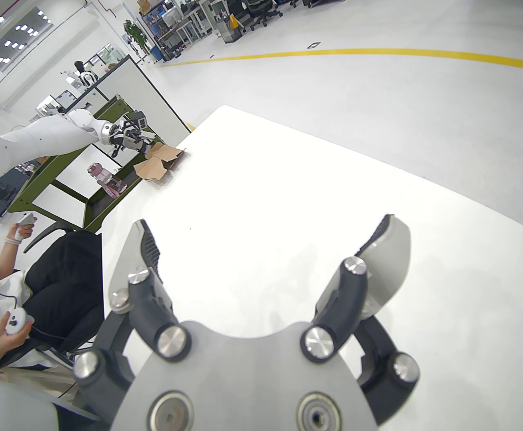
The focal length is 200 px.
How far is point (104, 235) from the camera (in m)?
0.57
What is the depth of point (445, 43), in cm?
129.6
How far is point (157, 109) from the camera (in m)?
1.36
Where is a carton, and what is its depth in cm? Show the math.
Position in the image: (157, 163)
Opposite edges: (142, 177), (171, 147)
Apparent size = √((171 - 142)² + (177 - 147)²) = 42 px
True size ≈ 13.4 cm
Distance = focal length × true size / apparent size = 200 × 13.4 / 42 = 63.8 cm
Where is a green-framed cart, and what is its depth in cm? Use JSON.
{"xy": [102, 192], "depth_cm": 100.7}
